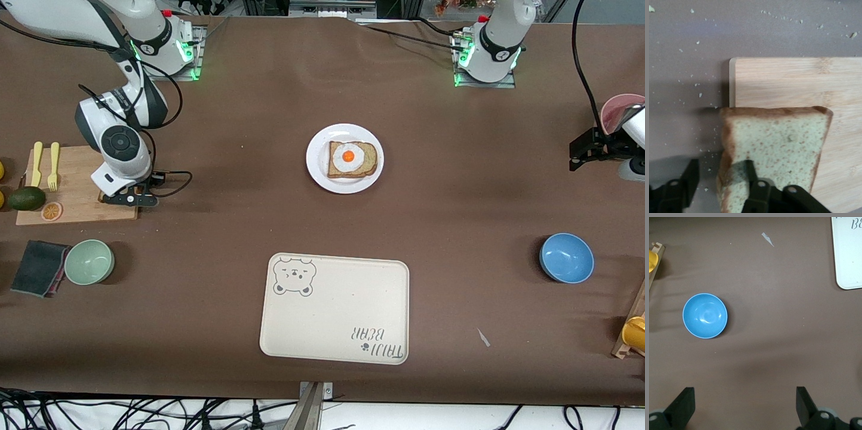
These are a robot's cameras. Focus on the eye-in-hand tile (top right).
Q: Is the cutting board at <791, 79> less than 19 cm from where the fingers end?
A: Yes
